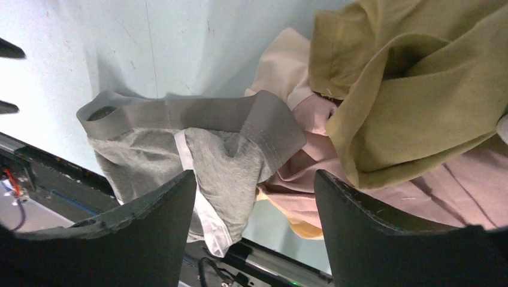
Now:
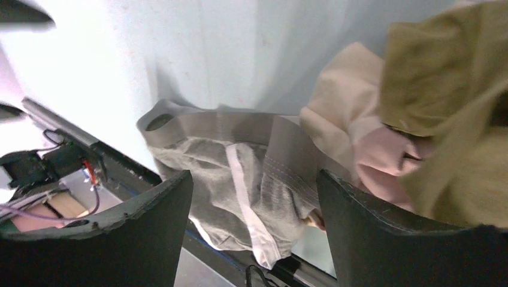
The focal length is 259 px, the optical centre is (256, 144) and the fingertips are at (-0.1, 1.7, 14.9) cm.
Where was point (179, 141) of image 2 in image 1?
[124, 133]
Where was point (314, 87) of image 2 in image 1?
[256, 70]
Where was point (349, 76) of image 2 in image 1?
[285, 57]
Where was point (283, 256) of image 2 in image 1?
[235, 241]
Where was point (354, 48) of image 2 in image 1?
[287, 32]
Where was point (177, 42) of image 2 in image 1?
[121, 30]
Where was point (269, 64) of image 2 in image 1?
[214, 50]
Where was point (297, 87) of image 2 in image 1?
[241, 71]
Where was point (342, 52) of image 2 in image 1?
[279, 37]
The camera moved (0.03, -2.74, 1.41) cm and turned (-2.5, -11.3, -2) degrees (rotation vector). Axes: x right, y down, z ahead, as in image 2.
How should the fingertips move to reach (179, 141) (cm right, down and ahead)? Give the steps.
Same point in image 1: (124, 133)
Lens distortion: small
Corrected for the turn = (124, 133) rotated by (2.5, 11.3, 2) degrees = (183, 119)
Parallax in y = 119 - 141 = -22 px
Pixels from centre = 119 - 144 = -25 px
Depth = (focal length · move down - pixels from centre · move ahead) / parallax = (259 · (-2.74) - (-25) · 1.41) / (-22) = (-709.66 - (-35.25)) / (-22) = -674.41 / (-22) = 30.7 cm
Right of the camera = (x - centre x) · depth / focal length = (179 - 256) · 30.7 / 259 = -9.1 cm
Down from the camera = (y - centre y) · depth / focal length = (141 - 144) · 30.7 / 259 = -0.4 cm
From the fingertips = (right, down, depth) - fingertips = (-9.1, -0.4, 30.7) - (-0.1, 1.7, 14.9) = (-9.0, -2.1, 15.8) cm
Between the fingers? no
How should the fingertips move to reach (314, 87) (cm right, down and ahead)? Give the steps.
Same point in image 1: (256, 70)
Lens distortion: small
Corrected for the turn = (256, 70) rotated by (2.5, 11.3, 2) degrees = (311, 57)
Parallax in y = 57 - 87 = -30 px
Pixels from centre = 57 - 144 = -87 px
Depth = (focal length · move down - pixels from centre · move ahead) / parallax = (259 · (-2.74) - (-87) · 1.41) / (-30) = (-709.66 - (-122.67)) / (-30) = -586.99 / (-30) = 19.6 cm
Right of the camera = (x - centre x) · depth / focal length = (314 - 256) · 19.6 / 259 = 4.4 cm
Down from the camera = (y - centre y) · depth / focal length = (87 - 144) · 19.6 / 259 = -4.3 cm
From the fingertips = (right, down, depth) - fingertips = (4.4, -4.3, 19.6) - (-0.1, 1.7, 14.9) = (4.5, -6.0, 4.7) cm
Between the fingers? no
